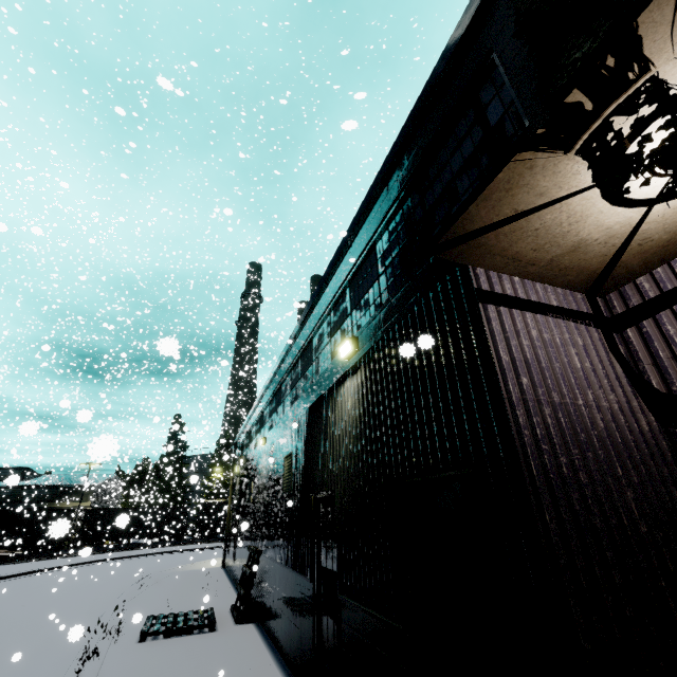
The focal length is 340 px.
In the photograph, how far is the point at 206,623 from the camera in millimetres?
10391

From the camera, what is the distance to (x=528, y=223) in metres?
2.98

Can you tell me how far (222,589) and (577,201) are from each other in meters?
18.9

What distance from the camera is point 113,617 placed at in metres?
11.4

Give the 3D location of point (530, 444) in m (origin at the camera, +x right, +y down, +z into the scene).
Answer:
(1.54, 0.85, 2.71)

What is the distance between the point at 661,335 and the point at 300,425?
7.17m

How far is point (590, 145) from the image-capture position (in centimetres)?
226

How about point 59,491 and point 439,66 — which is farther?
point 59,491

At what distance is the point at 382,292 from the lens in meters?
5.61

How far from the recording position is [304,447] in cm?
822

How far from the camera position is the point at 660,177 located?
2.60 metres

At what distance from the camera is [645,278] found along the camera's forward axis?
371 centimetres

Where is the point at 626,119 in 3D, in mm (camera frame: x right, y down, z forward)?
(1753, -1335, 2059)

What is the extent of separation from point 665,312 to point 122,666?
11.9 meters

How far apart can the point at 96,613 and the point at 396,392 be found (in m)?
16.8

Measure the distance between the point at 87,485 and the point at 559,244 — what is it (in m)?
11.9

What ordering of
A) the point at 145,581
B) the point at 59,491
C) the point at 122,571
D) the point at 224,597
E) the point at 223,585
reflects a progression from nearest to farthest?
1. the point at 224,597
2. the point at 223,585
3. the point at 145,581
4. the point at 122,571
5. the point at 59,491

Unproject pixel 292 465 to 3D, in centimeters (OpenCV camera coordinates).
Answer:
(-122, 339, 900)

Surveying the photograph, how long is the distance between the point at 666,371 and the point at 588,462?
1535 mm

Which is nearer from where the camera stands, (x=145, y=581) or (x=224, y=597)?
(x=224, y=597)

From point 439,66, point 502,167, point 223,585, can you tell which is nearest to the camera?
point 502,167

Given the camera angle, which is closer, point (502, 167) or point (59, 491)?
point (502, 167)

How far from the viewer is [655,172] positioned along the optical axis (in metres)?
2.56
